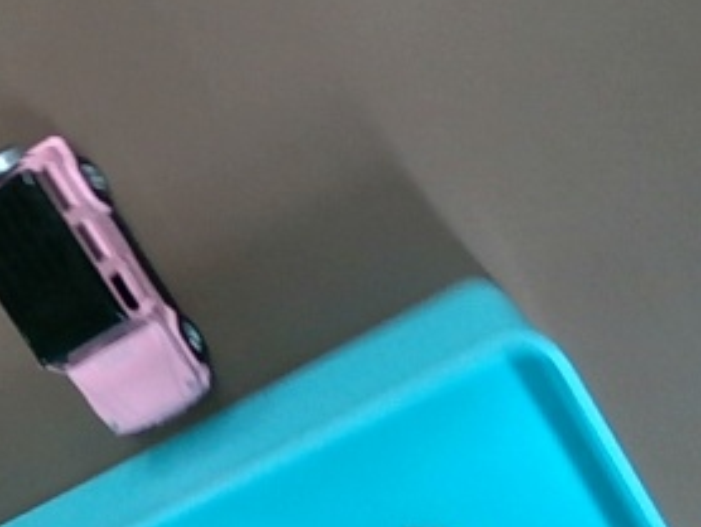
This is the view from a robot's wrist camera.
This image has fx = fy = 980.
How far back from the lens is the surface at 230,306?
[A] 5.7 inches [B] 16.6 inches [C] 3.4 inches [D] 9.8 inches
[B]
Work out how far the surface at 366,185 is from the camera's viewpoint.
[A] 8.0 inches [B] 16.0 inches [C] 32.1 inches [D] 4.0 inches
[B]
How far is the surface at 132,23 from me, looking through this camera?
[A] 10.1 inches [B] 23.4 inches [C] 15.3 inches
[C]
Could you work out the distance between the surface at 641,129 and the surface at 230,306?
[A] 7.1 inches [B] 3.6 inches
[A]
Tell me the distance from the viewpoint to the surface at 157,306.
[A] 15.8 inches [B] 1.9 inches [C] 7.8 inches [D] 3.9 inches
[A]
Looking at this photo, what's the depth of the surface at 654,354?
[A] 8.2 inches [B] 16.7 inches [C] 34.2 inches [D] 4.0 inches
[B]
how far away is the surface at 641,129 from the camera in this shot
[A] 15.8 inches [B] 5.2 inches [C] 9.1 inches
[A]
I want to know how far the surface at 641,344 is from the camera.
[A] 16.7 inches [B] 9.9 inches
[A]
